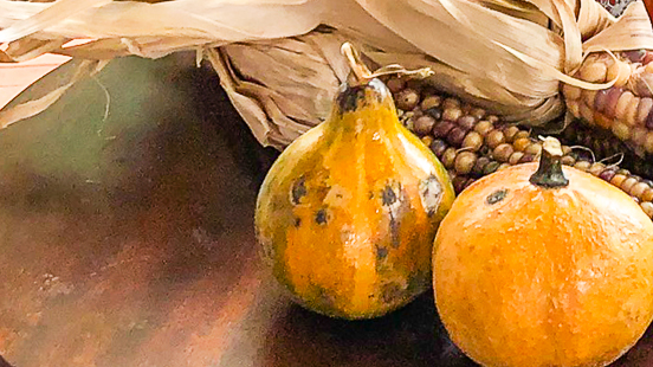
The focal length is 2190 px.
<question>Is it more than 200 centimetres from the camera to pixel (233, 234)?</question>
<answer>no</answer>
<question>How far from the camera would you say the orange gourd at (354, 207) is? Spell it out.</question>
<answer>eighty-six centimetres</answer>
<question>the camera and pixel (273, 200) less than 40 centimetres apart?</question>
<answer>no</answer>
<question>Length of the straight line joining the orange gourd at (354, 207) and pixel (273, 200)? Spell it out.</question>
<answer>three centimetres</answer>
<question>From this vantage point, how far off is pixel (291, 249)? Spell it out.</question>
<answer>eighty-six centimetres</answer>
